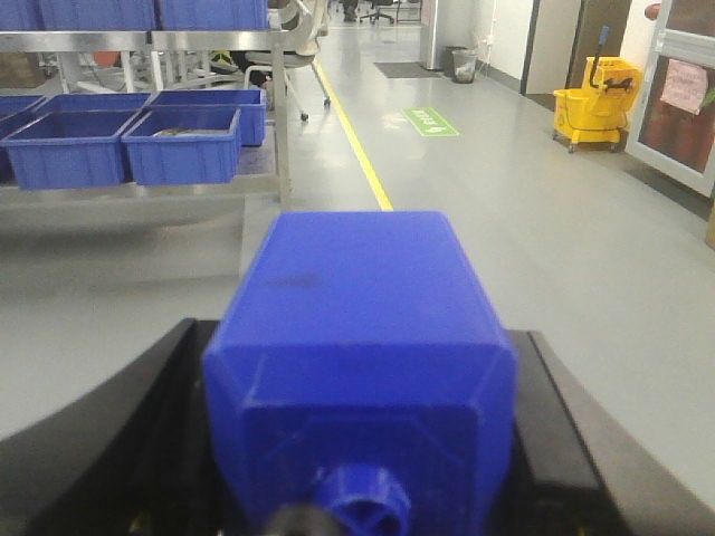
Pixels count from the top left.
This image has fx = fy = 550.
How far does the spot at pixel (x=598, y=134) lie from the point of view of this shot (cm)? 327.9cm from the camera.
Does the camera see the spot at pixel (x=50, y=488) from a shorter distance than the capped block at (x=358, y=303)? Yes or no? yes
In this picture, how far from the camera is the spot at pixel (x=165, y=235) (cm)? Around 237.8cm.
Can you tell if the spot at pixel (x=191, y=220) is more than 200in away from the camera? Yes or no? no
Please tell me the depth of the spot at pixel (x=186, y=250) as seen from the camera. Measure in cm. Around 225.3cm.
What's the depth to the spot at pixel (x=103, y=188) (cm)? 173.0cm.
